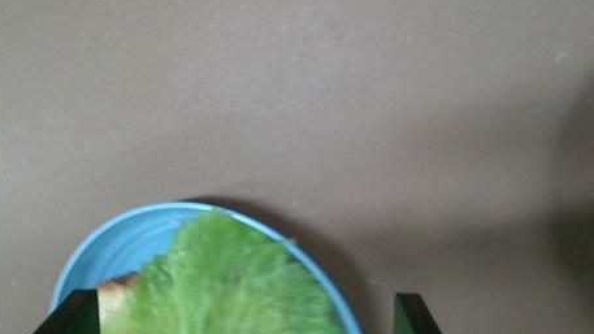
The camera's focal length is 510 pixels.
the lettuce at pixel (225, 326) distance from viewpoint: 254mm
Image vertical correction to aim the jaws at the lettuce at pixel (225, 326): down
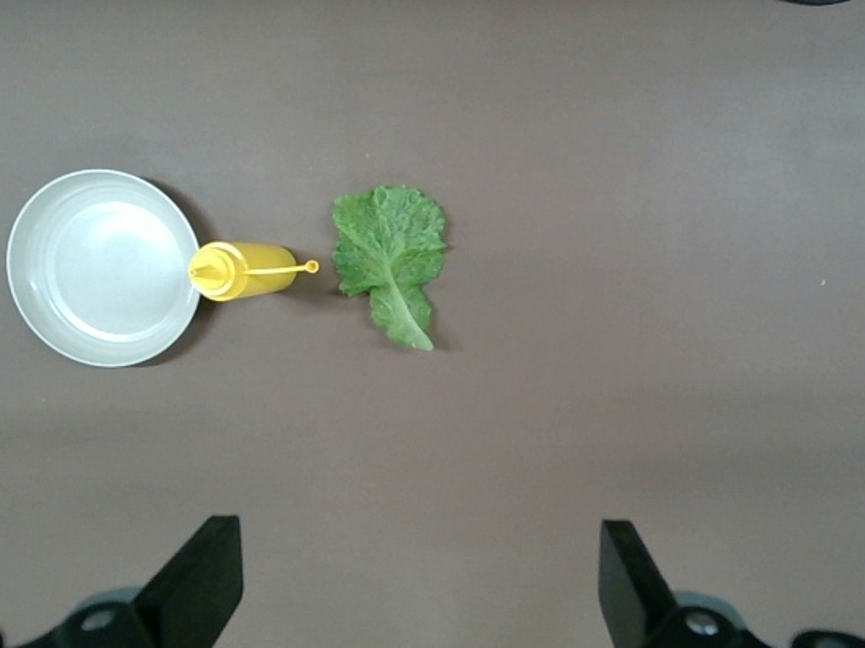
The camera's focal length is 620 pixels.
the yellow bottle at pixel (225, 270) distance from viewpoint: 478mm
Image vertical correction to aim the jaws at the yellow bottle at pixel (225, 270): up
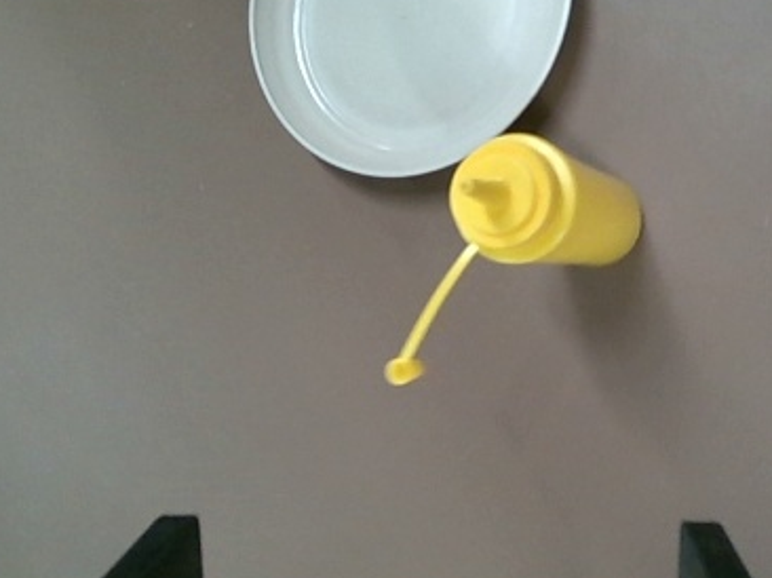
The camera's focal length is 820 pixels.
the yellow squeeze bottle at pixel (526, 205) distance from viewpoint: 284mm
Image vertical correction to aim the jaws at the yellow squeeze bottle at pixel (526, 205): up
